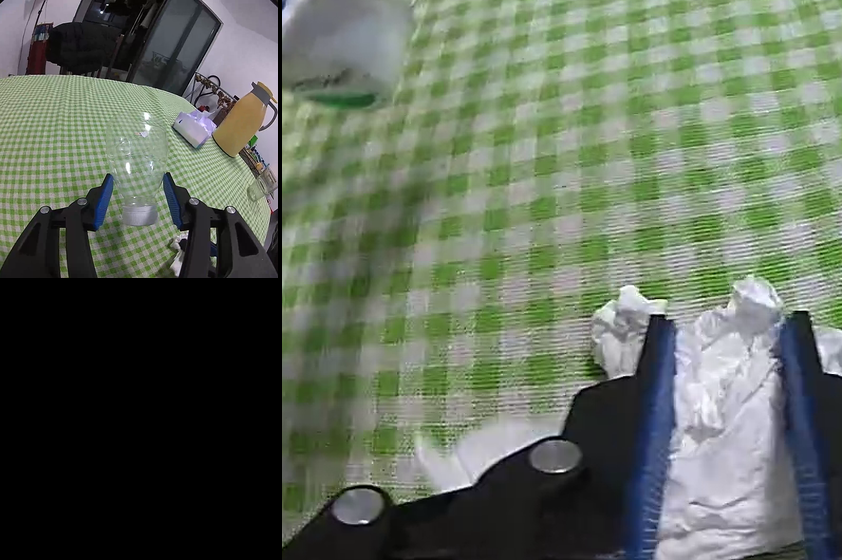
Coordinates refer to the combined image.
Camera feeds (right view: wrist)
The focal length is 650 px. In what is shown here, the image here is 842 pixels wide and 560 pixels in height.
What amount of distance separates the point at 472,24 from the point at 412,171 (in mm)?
65

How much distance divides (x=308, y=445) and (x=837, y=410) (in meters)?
0.122

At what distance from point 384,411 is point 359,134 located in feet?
0.315

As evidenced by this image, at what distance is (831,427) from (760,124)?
9.3cm

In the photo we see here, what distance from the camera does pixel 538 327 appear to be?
0.145 m

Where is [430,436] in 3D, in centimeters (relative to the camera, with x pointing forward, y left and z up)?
(14.0, 3.0, -3.5)

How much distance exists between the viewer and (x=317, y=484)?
0.144m

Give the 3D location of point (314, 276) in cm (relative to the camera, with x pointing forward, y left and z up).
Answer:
(17.6, 7.1, -0.1)

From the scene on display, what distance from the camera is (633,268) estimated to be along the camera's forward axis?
145 millimetres

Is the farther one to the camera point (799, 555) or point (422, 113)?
point (422, 113)

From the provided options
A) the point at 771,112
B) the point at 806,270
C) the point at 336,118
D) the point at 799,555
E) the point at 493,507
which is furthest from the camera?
the point at 336,118

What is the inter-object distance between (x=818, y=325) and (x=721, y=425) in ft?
0.108

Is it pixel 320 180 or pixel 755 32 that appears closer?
pixel 755 32

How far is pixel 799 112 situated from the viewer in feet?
0.498

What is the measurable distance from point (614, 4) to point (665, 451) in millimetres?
152

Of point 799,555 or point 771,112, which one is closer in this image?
point 799,555

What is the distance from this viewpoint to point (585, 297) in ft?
0.476

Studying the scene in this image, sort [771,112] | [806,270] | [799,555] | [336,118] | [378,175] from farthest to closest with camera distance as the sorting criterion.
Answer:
[336,118] > [378,175] > [771,112] > [806,270] > [799,555]

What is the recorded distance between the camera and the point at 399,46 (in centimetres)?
13.5

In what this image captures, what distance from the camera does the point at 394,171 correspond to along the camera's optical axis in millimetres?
187

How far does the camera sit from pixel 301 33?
0.395 ft

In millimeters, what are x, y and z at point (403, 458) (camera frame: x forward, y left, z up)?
(140, 37, -40)

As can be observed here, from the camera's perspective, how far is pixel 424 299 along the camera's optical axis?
16.0 cm
